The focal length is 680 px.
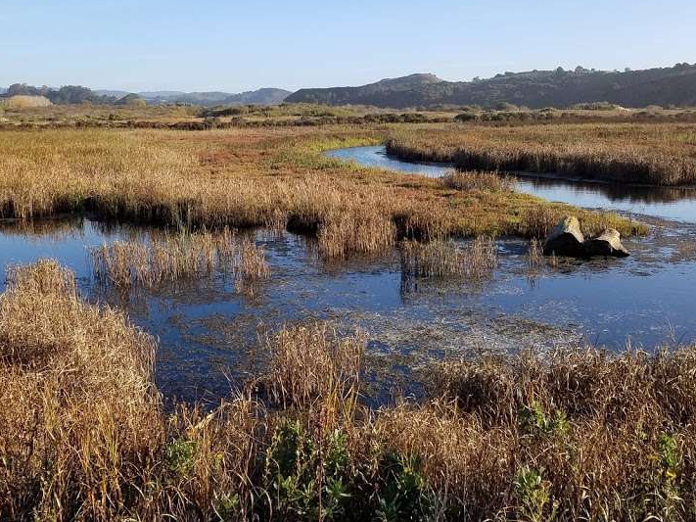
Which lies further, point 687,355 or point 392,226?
point 392,226

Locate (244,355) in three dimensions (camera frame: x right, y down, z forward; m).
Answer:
(-1.59, 1.45, 10.28)

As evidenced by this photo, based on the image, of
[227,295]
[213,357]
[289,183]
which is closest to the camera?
[213,357]

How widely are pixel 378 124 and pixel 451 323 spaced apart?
6158 cm

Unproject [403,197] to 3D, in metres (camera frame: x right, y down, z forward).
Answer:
(1.81, -2.09, 22.56)

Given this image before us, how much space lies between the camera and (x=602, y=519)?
437 cm

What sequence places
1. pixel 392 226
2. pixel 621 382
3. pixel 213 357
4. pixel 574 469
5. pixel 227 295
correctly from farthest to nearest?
pixel 392 226 > pixel 227 295 > pixel 213 357 > pixel 621 382 > pixel 574 469

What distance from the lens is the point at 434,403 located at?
7276 mm

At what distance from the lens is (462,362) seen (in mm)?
8864

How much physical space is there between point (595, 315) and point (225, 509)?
9.75 meters

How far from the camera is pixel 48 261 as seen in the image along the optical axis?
12993 millimetres

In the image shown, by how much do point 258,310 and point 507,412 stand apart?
6.25 meters

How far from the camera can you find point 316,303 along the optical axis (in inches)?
521

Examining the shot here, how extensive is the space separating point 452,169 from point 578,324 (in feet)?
84.0

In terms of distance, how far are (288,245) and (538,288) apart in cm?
692

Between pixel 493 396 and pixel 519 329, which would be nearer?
pixel 493 396

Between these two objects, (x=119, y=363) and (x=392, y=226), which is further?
(x=392, y=226)

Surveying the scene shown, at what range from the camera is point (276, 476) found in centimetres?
483

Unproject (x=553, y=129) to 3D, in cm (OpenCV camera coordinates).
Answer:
(1593, -1020, 5432)

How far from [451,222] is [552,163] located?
16.9m

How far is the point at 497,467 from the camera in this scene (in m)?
5.03

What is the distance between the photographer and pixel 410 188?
996 inches

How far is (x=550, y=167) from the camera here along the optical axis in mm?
34267
